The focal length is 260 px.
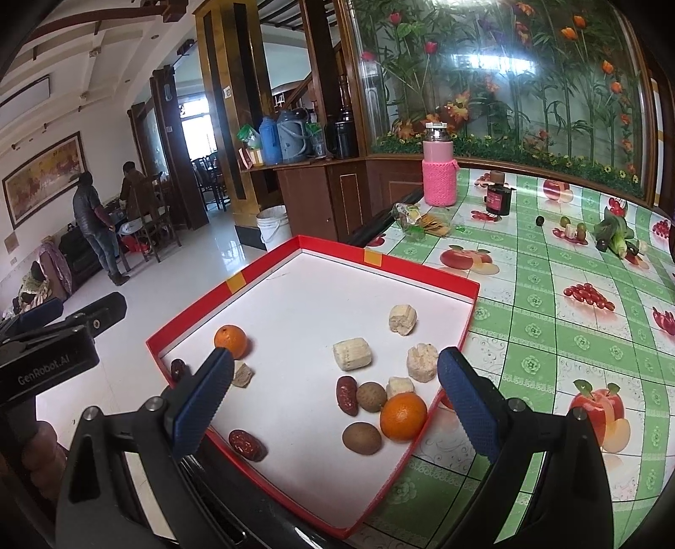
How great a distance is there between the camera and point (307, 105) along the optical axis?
1.718 m

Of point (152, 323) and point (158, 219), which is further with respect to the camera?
point (158, 219)

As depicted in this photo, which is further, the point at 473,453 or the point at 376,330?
the point at 376,330

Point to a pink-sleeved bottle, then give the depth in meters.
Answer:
(439, 169), 0.478 meters

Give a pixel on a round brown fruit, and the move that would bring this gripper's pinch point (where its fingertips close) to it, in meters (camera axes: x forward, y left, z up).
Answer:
[371, 396], offset (0.042, -0.025, -0.048)

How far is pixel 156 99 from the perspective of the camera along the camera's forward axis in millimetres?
2232

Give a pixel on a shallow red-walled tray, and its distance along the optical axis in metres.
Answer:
[422,277], 0.287 metres

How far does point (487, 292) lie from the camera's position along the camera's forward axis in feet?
0.908

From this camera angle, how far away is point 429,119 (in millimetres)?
1134

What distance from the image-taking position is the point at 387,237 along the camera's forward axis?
0.431 metres

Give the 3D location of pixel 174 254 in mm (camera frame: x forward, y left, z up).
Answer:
(2597, 1868, 276)

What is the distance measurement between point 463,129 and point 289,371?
56.12 inches

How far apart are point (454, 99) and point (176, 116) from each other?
339.5 centimetres

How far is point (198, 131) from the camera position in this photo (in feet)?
11.856

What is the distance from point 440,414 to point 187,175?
384.5 cm

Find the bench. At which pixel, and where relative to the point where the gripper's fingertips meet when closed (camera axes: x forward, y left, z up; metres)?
(549, 338), offset (0.067, -0.222, -0.026)

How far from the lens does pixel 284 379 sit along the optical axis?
0.210 metres

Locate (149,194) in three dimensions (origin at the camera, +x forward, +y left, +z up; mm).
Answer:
(2272, 2085, 953)

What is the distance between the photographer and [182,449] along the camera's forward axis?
55 mm

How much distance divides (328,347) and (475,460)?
16.2 cm

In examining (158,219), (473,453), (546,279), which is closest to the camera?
(473,453)

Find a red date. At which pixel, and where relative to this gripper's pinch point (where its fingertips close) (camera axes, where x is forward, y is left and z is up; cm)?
[347,396], offset (4.8, -0.8, -5.0)
